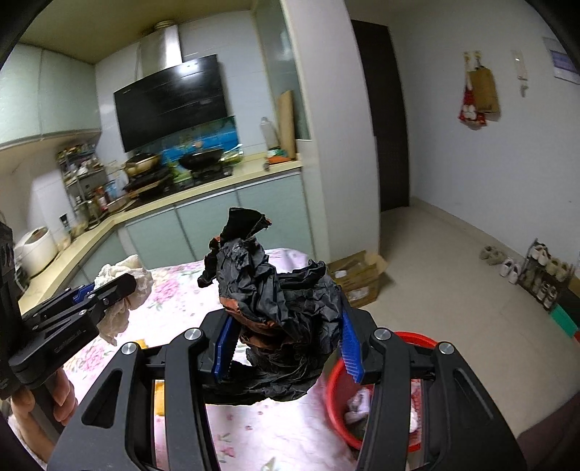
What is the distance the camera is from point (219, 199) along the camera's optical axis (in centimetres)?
116.9

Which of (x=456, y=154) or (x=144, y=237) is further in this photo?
(x=456, y=154)

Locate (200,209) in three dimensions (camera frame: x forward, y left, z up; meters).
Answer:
(1.166, 0.483, 0.159)

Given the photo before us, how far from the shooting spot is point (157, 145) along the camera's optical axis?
1385 mm

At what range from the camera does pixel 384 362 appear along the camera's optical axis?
0.06m

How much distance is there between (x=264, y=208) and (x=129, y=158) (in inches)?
47.17

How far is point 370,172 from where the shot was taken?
1.02 m

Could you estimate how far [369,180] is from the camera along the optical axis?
103.5 centimetres

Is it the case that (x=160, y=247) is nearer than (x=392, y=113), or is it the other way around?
(x=160, y=247)

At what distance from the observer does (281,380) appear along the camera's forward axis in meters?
0.09

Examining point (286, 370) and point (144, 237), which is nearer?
point (286, 370)

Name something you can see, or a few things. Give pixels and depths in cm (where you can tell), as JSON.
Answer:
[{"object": "shoe rack", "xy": [547, 275]}, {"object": "cardboard box", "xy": [359, 275], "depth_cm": 108.6}]

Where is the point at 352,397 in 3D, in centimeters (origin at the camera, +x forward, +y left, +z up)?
(32.7, -12.2, -30.0)

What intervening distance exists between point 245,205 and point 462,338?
1389mm

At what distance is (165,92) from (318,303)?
1.72m

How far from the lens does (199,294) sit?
0.47 m

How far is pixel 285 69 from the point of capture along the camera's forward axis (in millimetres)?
935

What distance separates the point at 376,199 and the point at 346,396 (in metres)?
0.98
